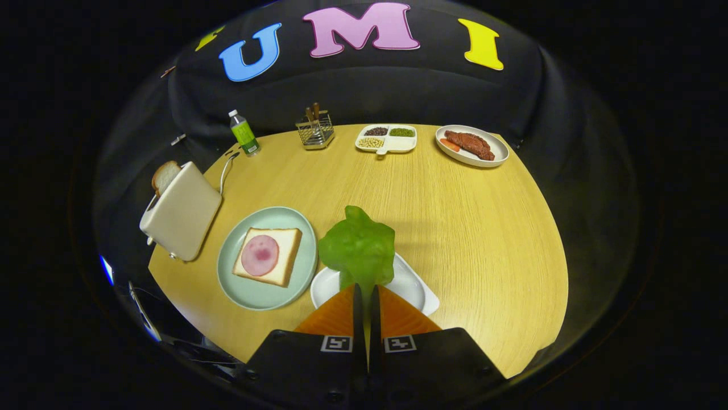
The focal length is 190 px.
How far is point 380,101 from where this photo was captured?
1.769 feet

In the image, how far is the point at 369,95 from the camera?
1.723 feet

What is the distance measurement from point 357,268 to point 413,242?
137 millimetres

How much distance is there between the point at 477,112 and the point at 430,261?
0.633 m

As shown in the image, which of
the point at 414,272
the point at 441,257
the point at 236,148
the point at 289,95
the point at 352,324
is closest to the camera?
the point at 352,324

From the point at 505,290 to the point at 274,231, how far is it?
37.9 centimetres

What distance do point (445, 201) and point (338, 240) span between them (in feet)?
0.739

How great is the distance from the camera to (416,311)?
0.100 meters

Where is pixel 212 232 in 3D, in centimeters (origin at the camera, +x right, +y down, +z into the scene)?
(-37.8, 5.5, 33.1)

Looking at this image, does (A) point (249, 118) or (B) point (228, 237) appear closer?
(B) point (228, 237)

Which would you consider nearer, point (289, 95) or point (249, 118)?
point (289, 95)

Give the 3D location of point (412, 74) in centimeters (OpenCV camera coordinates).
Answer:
(13.9, -51.0, 42.9)

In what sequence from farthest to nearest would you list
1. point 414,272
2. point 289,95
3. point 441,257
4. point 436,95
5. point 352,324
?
point 289,95 → point 436,95 → point 441,257 → point 414,272 → point 352,324

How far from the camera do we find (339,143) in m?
0.515

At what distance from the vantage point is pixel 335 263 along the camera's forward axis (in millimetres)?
178

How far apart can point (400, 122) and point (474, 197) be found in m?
0.457

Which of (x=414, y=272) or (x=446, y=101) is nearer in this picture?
(x=414, y=272)

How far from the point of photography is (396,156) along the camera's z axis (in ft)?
1.419

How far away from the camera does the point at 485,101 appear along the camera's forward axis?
0.447 metres

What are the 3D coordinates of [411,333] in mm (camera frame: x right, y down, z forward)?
(22, 72, 76)

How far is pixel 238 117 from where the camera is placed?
1.443 ft

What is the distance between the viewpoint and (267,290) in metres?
0.230

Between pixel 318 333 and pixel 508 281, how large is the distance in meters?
0.271
